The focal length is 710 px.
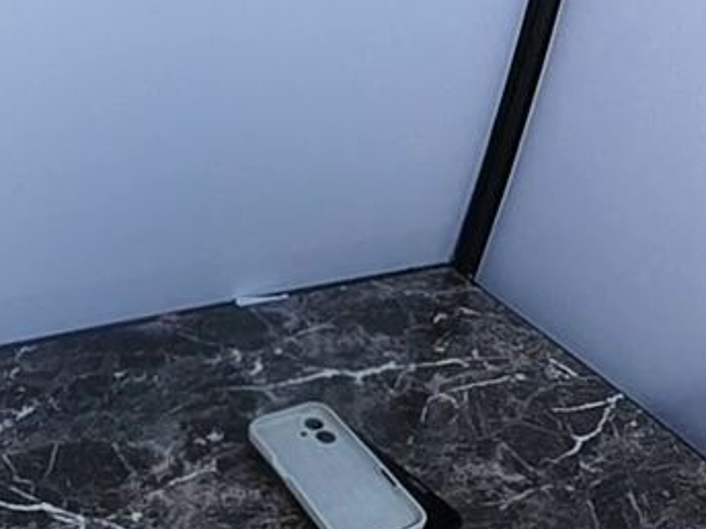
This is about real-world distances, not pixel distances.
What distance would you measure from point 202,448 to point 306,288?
1.006 feet

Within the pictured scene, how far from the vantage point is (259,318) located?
72.4cm

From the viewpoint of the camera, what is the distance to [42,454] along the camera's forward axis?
48.3cm

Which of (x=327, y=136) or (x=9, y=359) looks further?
(x=327, y=136)

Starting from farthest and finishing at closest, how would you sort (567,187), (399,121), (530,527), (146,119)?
1. (567,187)
2. (399,121)
3. (146,119)
4. (530,527)

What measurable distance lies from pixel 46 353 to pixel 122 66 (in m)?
0.264

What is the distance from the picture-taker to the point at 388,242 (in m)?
0.892

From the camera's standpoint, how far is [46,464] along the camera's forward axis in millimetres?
475

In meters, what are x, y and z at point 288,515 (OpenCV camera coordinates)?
(-0.046, 0.184, 0.493)

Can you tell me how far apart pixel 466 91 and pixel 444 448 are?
456mm

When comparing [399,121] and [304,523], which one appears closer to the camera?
[304,523]

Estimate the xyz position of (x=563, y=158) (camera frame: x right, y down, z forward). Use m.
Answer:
(0.270, -0.137, 0.875)

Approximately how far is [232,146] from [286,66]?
95 millimetres

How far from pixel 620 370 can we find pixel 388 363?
329mm

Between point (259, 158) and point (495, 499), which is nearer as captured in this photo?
point (495, 499)

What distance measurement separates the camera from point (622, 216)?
2.675 ft

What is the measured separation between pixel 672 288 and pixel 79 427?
25.58 inches

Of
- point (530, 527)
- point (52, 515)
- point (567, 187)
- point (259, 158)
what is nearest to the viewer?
point (52, 515)

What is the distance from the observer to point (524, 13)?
85.2 centimetres

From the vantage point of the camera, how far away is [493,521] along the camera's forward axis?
534 mm

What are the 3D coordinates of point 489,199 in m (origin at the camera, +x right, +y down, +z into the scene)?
(0.187, -0.090, 0.957)

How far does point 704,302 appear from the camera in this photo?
737mm

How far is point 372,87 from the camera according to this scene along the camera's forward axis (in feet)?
2.483
